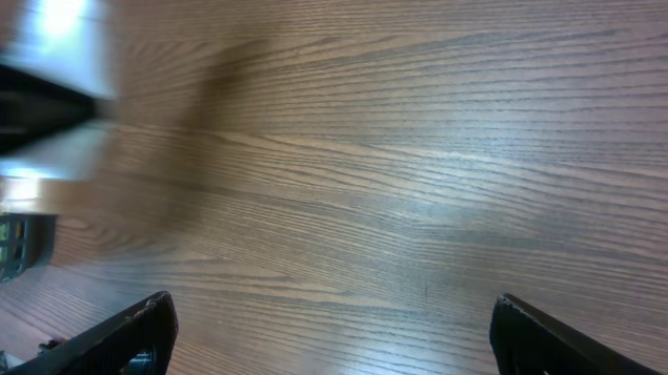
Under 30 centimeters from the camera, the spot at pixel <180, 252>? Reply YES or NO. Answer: NO.
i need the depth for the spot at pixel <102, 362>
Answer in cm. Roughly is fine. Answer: 7 centimeters.
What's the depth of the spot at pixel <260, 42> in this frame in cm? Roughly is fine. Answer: 43 centimeters.
